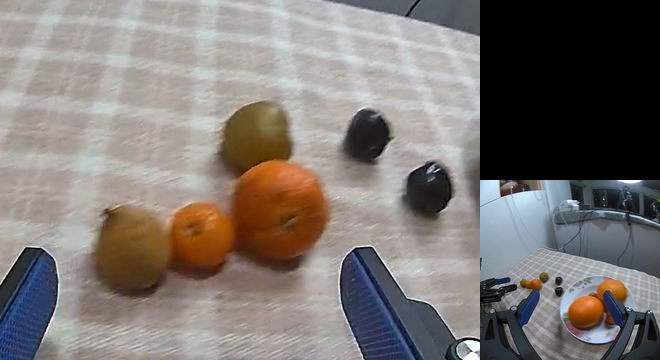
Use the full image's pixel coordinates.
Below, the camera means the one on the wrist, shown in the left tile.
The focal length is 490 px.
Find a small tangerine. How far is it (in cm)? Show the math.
Position in the image: (200, 236)
Endpoints: (202, 202), (202, 274)
Size in the image = 274 − 202 = 72 px
Actual size ≈ 2.7 cm
Depth = focal length × actual size / size in the image = 490 × 2.7 / 72 = 18.4 cm
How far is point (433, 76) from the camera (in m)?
0.316
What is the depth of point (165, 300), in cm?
16.8
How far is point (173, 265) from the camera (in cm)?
18.0
